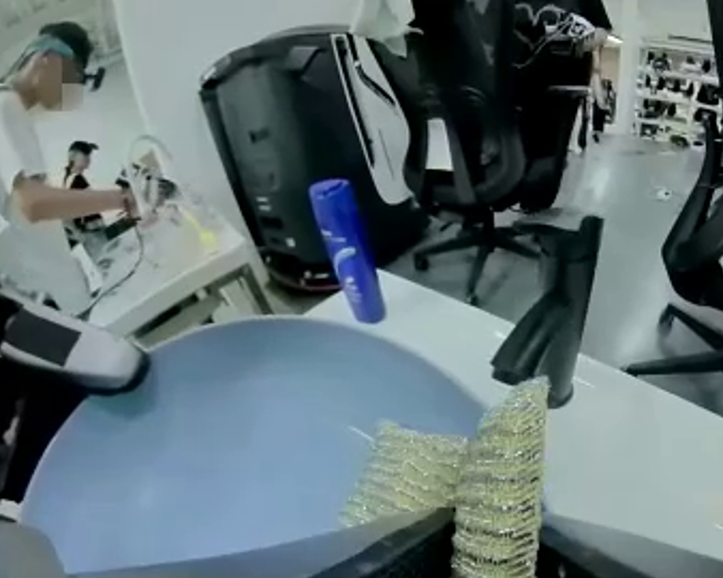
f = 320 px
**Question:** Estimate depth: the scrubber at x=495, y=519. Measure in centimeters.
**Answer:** 6.6

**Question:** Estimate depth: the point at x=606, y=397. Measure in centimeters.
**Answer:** 22.5

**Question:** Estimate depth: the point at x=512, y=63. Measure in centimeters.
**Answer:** 73.5

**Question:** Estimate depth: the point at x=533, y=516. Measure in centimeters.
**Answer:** 6.3

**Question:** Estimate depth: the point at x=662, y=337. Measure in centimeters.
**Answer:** 77.2

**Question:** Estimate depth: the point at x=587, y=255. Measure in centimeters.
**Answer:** 17.4

